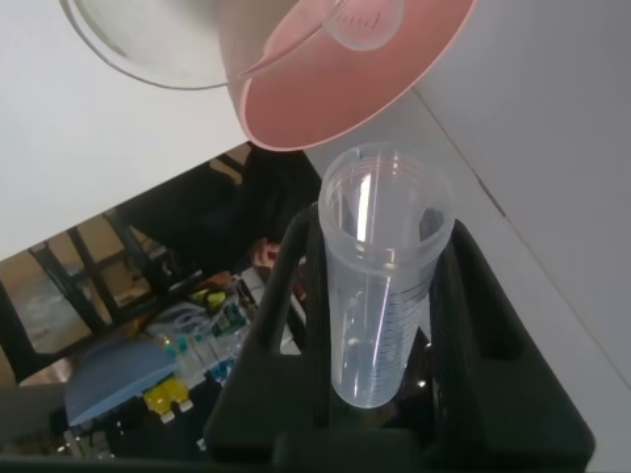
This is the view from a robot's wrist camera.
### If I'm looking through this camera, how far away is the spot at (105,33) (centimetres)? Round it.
Roughly 22 centimeters.

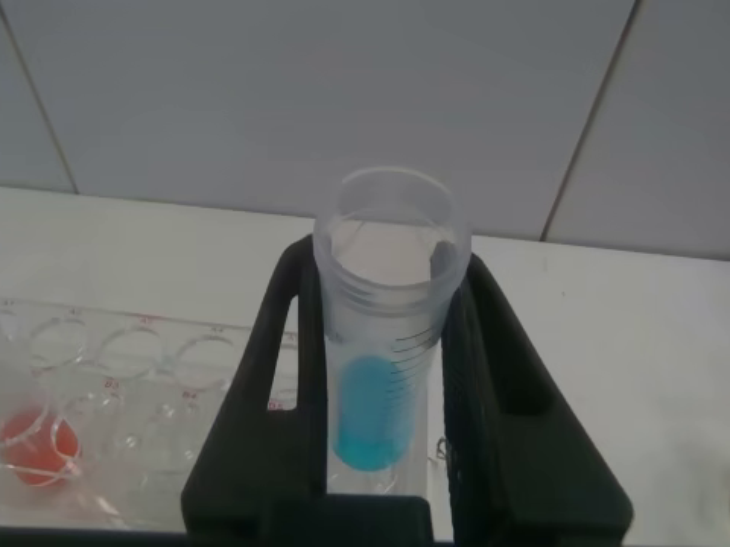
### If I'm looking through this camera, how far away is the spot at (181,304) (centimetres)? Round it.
Roughly 34 centimeters.

